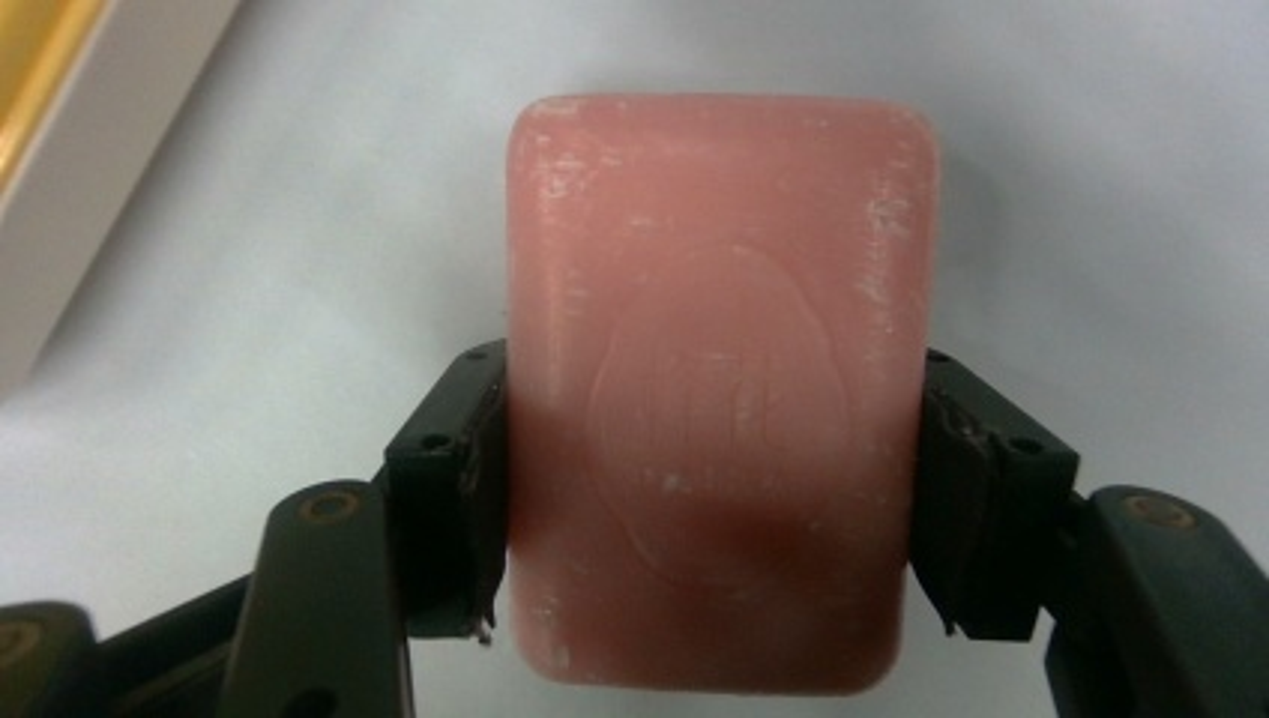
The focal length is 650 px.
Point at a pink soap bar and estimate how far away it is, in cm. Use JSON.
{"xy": [719, 390], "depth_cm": 7.0}
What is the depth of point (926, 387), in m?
0.078
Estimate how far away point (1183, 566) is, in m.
0.055
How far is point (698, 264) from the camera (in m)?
0.068
